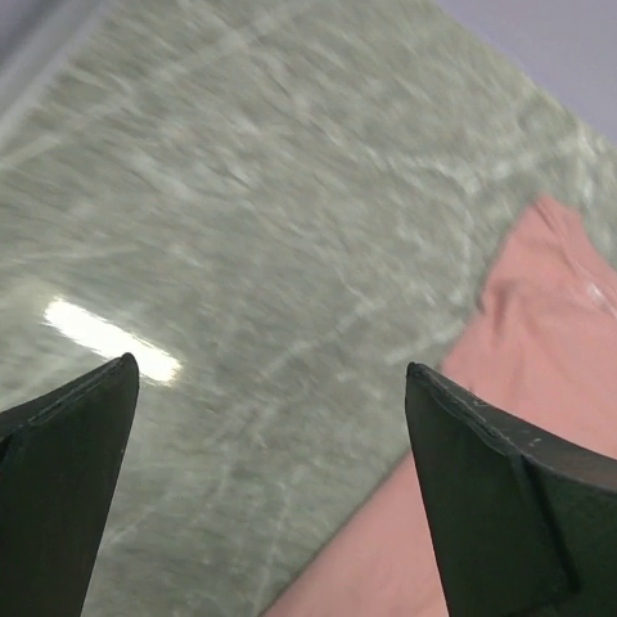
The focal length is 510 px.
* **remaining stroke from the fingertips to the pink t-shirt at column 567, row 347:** 0.180 m
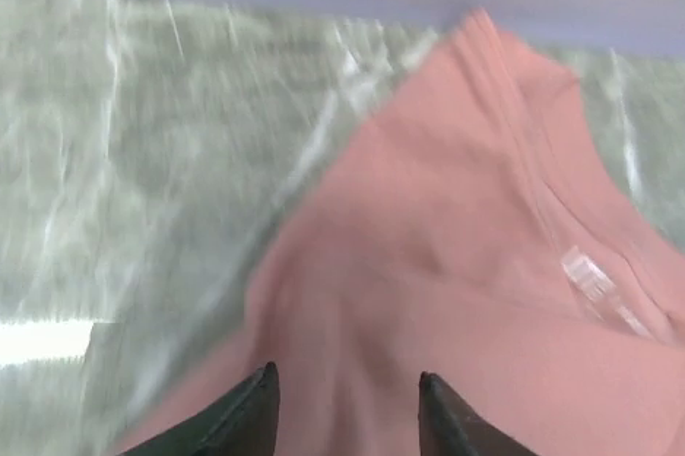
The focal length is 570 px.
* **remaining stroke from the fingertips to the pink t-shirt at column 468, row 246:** 0.076 m
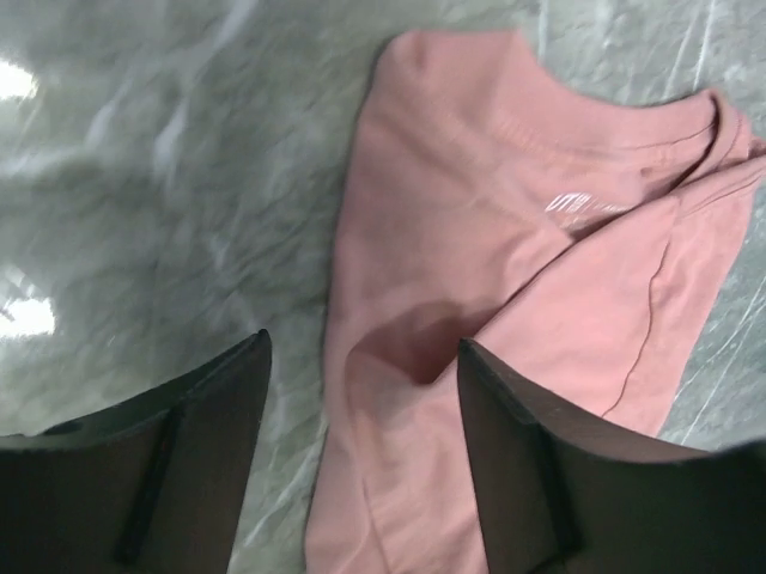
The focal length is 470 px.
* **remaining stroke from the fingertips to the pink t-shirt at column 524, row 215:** 0.060 m
